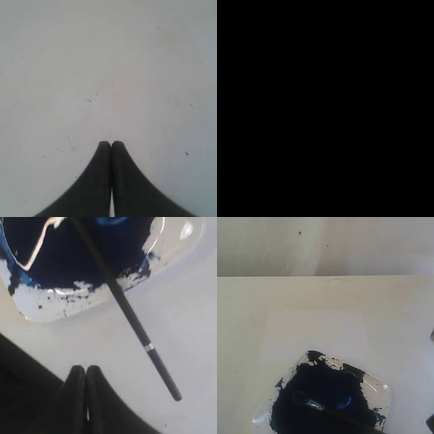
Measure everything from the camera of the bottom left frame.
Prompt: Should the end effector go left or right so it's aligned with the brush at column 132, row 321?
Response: Right

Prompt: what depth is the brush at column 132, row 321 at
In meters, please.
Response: 0.285 meters

